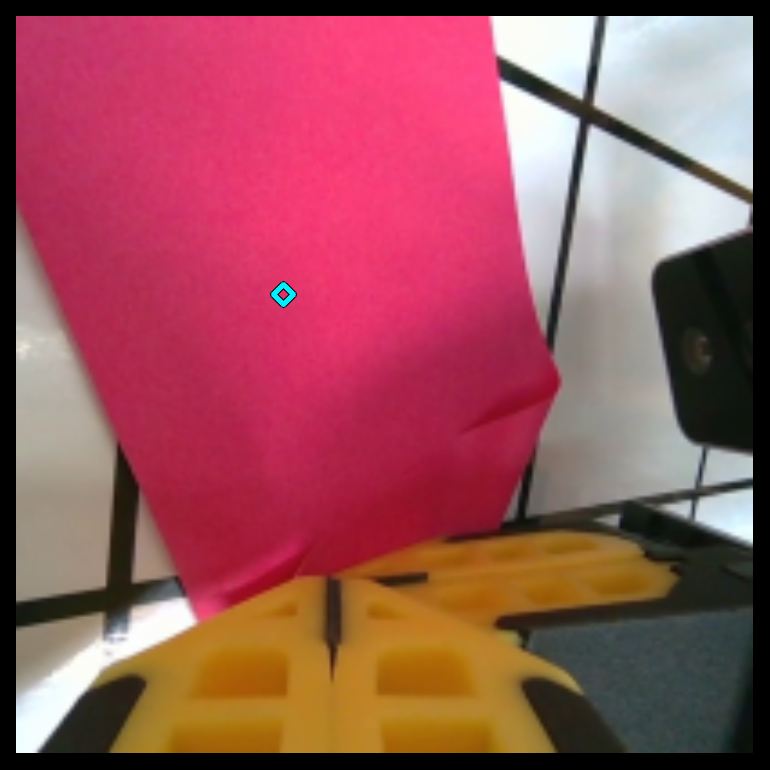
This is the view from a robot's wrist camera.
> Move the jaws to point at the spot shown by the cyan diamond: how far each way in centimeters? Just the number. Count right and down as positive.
[-0.8, -4.1]
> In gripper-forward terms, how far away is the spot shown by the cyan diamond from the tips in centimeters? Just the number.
2.9
